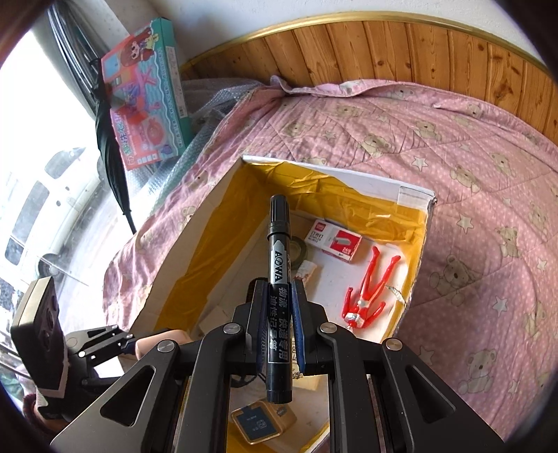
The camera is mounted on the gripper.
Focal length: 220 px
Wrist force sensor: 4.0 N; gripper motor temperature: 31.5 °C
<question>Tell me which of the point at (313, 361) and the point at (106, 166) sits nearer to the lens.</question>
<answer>the point at (313, 361)</answer>
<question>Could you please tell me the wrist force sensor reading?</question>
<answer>4.0 N</answer>
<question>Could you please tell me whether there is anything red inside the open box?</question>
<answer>Yes, there is something red inside the box.</answer>
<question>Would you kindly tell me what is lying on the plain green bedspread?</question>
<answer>The bedspread is pink and patterned; an open box is on it.</answer>
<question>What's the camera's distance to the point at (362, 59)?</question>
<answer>35.3 cm</answer>
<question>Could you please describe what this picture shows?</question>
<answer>A robot gripper holds a long dark object with pale lettering above an open cardboard box of assorted items, which sits on a pink patterned bedspread next to a wooden headboard.</answer>
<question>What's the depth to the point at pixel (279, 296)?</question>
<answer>10.8 cm</answer>
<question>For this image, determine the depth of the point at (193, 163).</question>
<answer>52.9 cm</answer>
